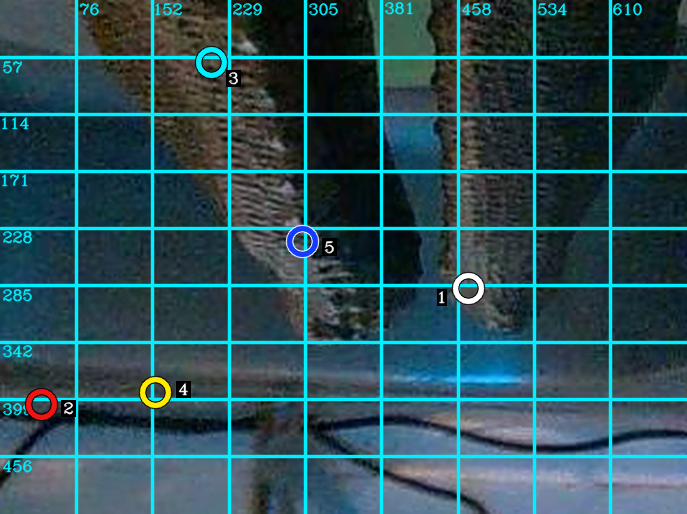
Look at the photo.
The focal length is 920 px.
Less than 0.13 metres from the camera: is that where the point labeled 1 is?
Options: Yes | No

Yes

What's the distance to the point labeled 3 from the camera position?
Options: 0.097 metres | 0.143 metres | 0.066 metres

0.066 metres

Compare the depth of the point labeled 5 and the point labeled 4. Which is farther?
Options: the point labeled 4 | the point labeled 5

the point labeled 4

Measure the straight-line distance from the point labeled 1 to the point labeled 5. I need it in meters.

0.019 metres.

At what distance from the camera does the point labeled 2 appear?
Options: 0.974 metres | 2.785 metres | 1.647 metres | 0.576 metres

0.576 metres

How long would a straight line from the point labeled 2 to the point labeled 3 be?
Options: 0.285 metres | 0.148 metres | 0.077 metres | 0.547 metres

0.547 metres

